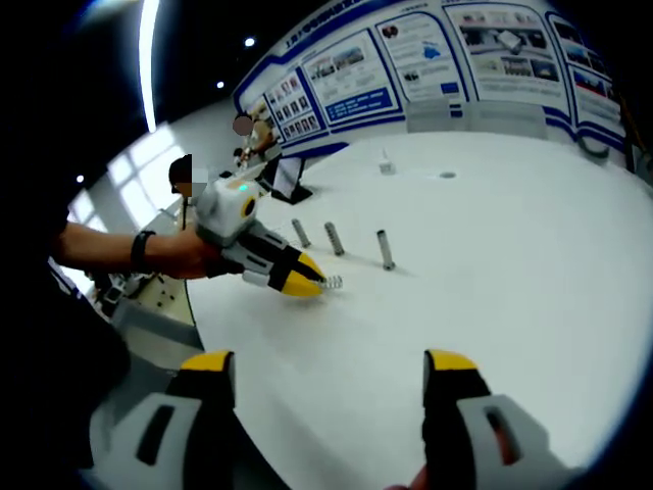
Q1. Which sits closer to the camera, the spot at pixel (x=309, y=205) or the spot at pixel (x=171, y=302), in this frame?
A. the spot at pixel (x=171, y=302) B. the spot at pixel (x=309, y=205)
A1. B. the spot at pixel (x=309, y=205)

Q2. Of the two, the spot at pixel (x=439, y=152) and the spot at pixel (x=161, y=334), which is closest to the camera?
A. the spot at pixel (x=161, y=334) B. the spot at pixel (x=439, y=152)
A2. A. the spot at pixel (x=161, y=334)

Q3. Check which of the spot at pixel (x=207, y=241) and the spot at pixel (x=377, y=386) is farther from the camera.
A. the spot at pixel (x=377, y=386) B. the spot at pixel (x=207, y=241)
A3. B. the spot at pixel (x=207, y=241)

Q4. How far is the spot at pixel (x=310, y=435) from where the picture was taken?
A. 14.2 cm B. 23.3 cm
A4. A. 14.2 cm

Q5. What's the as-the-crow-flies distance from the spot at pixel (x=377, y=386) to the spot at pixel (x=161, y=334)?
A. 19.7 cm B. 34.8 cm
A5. B. 34.8 cm

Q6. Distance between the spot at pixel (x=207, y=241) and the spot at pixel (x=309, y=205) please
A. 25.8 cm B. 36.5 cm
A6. B. 36.5 cm

